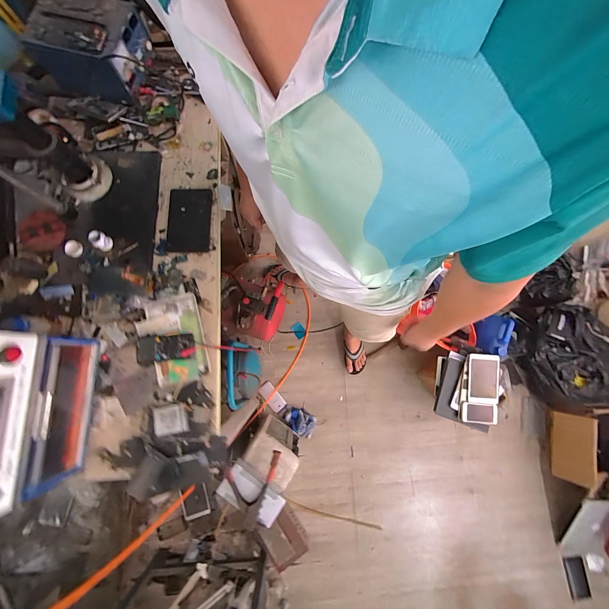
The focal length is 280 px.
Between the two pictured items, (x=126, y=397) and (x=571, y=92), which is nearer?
(x=571, y=92)

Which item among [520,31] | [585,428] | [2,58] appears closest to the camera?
[520,31]

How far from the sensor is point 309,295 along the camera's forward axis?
4.770 ft

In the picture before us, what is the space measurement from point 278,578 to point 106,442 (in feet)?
3.760

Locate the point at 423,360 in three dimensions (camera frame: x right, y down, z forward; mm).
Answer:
(544, 257, 1257)

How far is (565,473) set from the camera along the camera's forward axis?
3.904ft

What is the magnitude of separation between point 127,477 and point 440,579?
1461 mm

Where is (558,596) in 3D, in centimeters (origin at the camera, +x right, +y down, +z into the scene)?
(112.0, 128.8, 121.3)

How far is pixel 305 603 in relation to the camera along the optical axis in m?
1.201

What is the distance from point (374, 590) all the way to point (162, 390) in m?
1.380

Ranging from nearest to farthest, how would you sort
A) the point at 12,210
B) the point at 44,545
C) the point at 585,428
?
the point at 12,210
the point at 585,428
the point at 44,545

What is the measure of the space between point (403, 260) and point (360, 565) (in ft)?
5.138

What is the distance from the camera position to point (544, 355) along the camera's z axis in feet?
4.155

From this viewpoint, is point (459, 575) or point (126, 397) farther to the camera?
point (459, 575)

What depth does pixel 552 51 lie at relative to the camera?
11.4 centimetres

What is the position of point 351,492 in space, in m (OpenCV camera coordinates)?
(0.221, 0.891, 1.304)

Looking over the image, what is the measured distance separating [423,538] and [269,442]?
0.915 meters

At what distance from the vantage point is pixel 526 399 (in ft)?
4.429

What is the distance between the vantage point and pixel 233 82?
0.209m

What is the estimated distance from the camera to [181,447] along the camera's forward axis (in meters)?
0.643

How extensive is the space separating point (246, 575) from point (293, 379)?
0.845 meters

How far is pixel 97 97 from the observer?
744 millimetres
